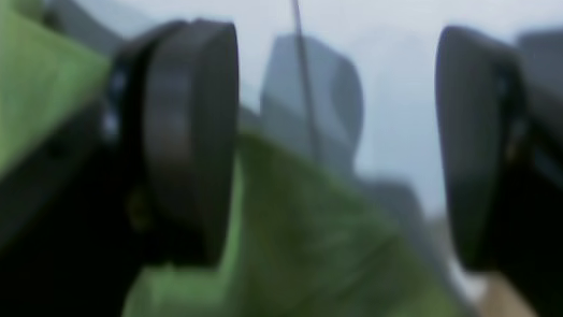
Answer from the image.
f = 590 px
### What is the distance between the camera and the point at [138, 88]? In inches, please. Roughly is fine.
3 inches.

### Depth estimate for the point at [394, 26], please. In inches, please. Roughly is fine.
5 inches.

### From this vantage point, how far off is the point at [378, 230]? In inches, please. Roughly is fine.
5 inches.

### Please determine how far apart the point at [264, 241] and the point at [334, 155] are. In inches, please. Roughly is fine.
1 inch.

